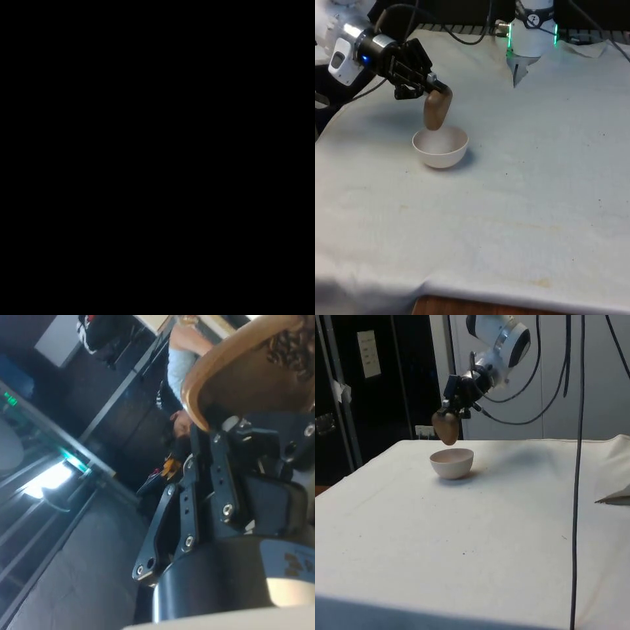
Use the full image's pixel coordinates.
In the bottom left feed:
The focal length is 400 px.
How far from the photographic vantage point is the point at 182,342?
1708 millimetres

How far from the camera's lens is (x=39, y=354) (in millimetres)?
4361

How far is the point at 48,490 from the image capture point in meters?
3.571

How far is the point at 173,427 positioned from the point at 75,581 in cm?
162.0

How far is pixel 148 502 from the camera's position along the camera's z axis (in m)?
4.749

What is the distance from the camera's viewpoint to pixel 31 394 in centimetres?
435.8

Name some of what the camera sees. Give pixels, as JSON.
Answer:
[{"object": "tilted brown cup", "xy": [249, 374]}]

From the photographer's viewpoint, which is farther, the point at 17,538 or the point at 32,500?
the point at 32,500

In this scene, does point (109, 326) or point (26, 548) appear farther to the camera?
point (26, 548)

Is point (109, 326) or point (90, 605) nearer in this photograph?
point (109, 326)

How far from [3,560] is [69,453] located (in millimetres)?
1884

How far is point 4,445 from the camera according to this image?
11.871 ft

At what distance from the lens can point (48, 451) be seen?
4.320 meters

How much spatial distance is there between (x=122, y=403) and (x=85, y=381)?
0.462 m

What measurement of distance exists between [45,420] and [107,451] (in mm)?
783

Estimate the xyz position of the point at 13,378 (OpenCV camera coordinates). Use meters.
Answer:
(-1.518, -0.986, 4.296)

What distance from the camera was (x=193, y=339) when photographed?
165.6cm

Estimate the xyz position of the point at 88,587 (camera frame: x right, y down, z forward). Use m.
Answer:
(-0.511, 0.859, 2.983)
